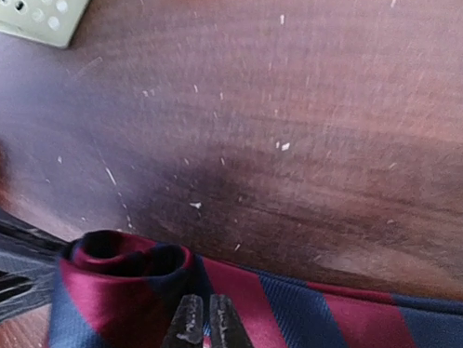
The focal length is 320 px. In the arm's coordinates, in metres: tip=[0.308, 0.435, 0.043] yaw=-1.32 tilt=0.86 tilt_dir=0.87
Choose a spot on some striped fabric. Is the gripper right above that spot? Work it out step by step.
Striped fabric: pixel (123, 284)
Spot straight below the gripper: (237, 294)
Error right in the picture: about -0.013 m
Error up in the picture: about 0.011 m
Picture right, in the arm's axes = (cos(yaw), sin(yaw)) = (cos(-1.32), sin(-1.32)) = (0.248, -0.969)
Picture up, in the arm's axes = (-sin(yaw), cos(yaw)) = (0.969, 0.248)
Move = error right * picture right + error up * picture up = -0.013 * (0.248, -0.969) + 0.011 * (0.969, 0.248) = (0.007, 0.015) m
Goal = tip + move = (0.308, 0.435) + (0.007, 0.015) = (0.315, 0.450) m
Length of the move = sqrt(0.007^2 + 0.015^2) = 0.017 m
Lined up (within 0.02 m)? 0.017 < 0.02, so yes
